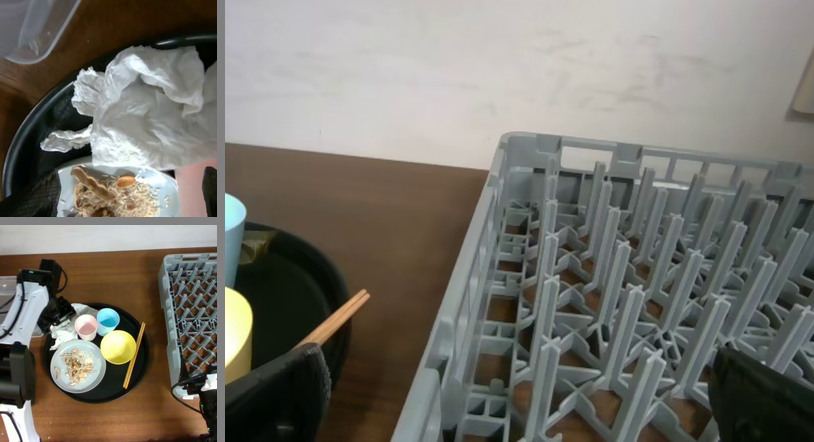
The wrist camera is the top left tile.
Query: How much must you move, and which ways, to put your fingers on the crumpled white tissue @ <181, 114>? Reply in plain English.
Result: Getting the fingertips onto the crumpled white tissue @ <181, 114> requires moving 3.3cm to the right, 1.2cm up and 4.4cm forward.
